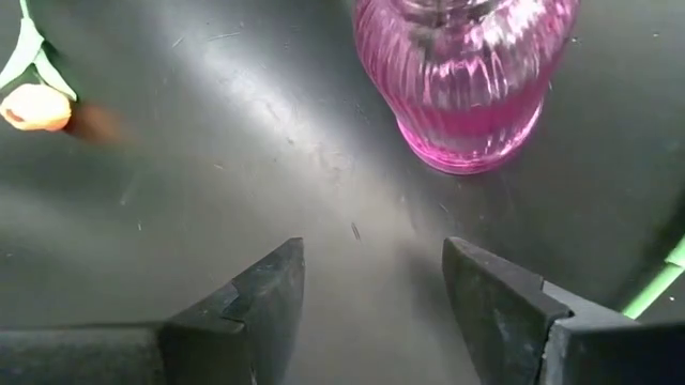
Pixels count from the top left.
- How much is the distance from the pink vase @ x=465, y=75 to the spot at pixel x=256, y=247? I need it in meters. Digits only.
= 0.160
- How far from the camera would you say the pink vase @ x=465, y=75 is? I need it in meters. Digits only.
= 0.088
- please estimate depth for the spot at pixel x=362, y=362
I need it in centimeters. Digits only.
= 17.7
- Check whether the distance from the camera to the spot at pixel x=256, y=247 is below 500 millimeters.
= yes
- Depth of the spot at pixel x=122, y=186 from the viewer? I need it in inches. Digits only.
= 10.0
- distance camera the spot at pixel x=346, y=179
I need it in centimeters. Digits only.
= 19.4
